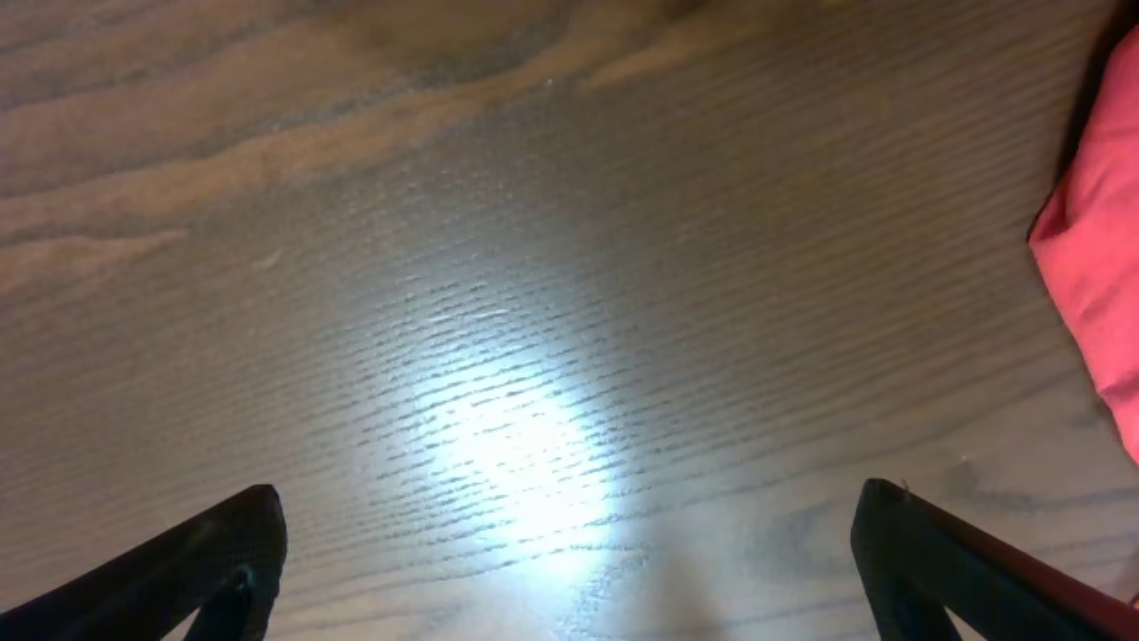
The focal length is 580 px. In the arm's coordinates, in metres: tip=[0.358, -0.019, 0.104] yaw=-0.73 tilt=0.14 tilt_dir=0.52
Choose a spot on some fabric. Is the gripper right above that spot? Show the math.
Fabric: at (1086, 232)
Spot straight below the gripper: (552, 320)
Gap right in the image ≈ 0.180 m
Gap up in the image ≈ 0.032 m
Image right, in the arm's axes = (cos(yaw), sin(yaw)) = (cos(-0.73), sin(-0.73)) = (0.745, -0.667)
Image up, in the arm's axes = (-sin(yaw), cos(yaw)) = (0.667, 0.745)
Move = gap right × image right + gap up × image up = 0.180 × (0.745, -0.667) + 0.032 × (0.667, 0.745) = (0.155, -0.096) m
Target = tip + move = (0.358, -0.019) + (0.155, -0.096) = (0.513, -0.115) m
Length of the move = √(0.155² + (-0.096)²) = 0.182 m
Lined up (within 0.02 m)? 0.182 ≥ 0.02, so no
